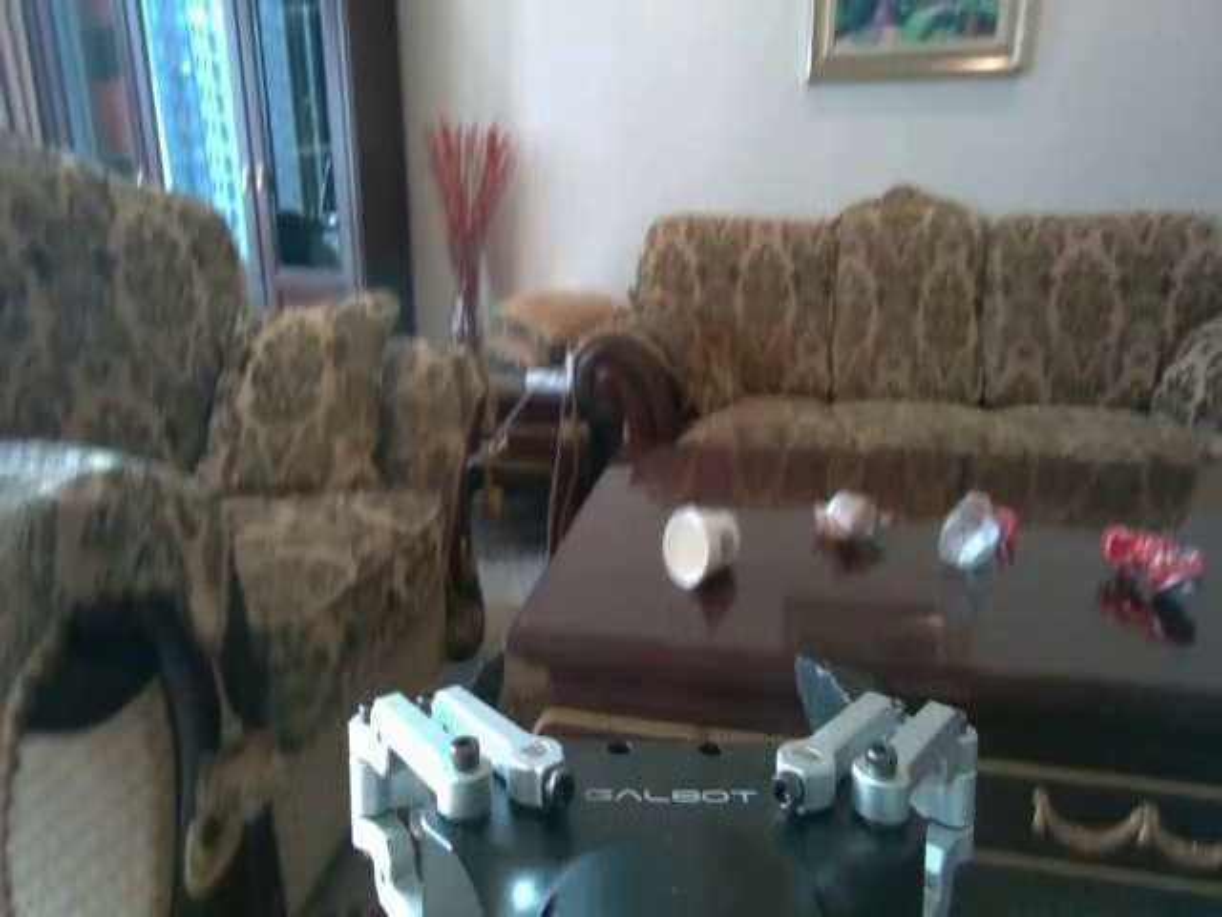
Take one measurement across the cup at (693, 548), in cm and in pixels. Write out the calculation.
Real size ≈ 10.8 cm
Edge pixels: (661, 545), (737, 553)
Size in pixels = √((737 − 661)² + (553 − 545)²) = 76 px
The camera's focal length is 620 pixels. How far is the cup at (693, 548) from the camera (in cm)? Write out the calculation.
Distance = focal length × real size / size in pixels = 620 × 10.8 / 76 = 88.1 cm
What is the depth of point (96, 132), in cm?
276.8
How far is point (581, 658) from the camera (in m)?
0.718
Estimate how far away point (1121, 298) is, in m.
2.087
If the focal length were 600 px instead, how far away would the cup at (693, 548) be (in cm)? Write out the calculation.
Distance = focal length × real size / size in pixels = 600 × 10.8 / 76 = 85.3 cm
